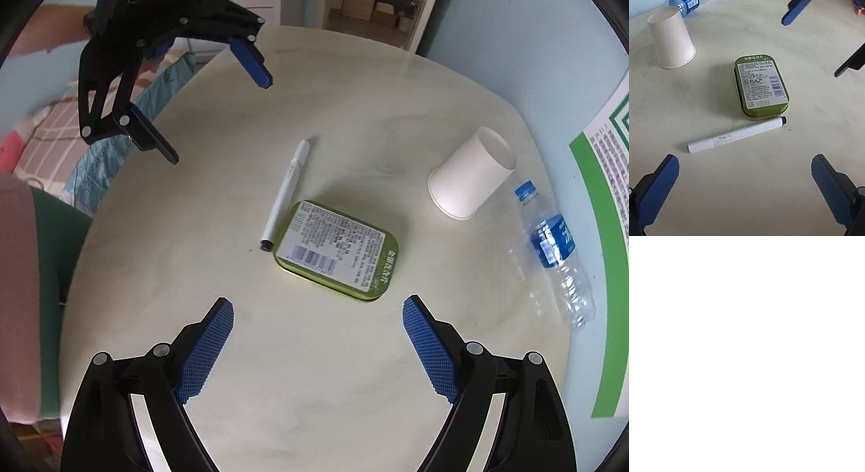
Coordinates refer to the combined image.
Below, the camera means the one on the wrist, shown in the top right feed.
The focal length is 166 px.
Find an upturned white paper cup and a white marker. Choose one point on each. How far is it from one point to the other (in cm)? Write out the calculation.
Upturned white paper cup: at (671, 40), depth ≈ 21.4 cm
White marker: at (736, 134), depth ≈ 19.7 cm
Offset across the image ≈ 16.9 cm
Depth offset = 21.4 − 19.7 = 1.7 cm
Total distance = √(offset across the image² + depth offset²) = √(16.9² + 1.7²) = 17.0 cm
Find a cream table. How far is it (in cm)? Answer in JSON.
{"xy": [744, 214], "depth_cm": 15.7}
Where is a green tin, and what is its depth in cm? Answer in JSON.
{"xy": [761, 85], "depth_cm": 20.9}
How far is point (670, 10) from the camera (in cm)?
20.0
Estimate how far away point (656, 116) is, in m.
0.211
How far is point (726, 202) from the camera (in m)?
0.163
